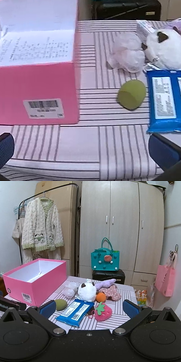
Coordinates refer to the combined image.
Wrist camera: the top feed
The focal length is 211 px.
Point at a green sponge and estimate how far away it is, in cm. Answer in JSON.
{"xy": [131, 95], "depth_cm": 29.5}
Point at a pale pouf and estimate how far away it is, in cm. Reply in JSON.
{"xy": [126, 52], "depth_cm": 34.6}
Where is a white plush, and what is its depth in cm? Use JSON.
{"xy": [166, 50], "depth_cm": 33.7}
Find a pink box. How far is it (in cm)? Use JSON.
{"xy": [9, 84], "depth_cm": 24.5}
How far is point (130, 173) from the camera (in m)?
0.244
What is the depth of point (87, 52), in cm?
43.3
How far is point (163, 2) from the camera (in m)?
1.179
